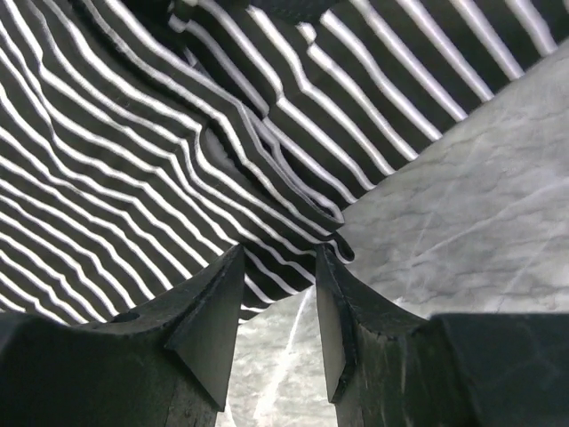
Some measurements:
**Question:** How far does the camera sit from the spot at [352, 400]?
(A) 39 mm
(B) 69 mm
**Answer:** B

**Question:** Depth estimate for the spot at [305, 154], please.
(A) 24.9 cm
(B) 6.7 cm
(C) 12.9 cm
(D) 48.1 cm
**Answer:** C

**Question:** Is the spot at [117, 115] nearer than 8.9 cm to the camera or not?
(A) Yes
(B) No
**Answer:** B

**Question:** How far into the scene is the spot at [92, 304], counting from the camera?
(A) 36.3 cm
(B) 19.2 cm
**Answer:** B

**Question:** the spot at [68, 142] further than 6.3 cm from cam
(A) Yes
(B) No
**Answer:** A

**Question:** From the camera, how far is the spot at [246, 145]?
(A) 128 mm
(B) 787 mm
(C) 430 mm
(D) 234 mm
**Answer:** A

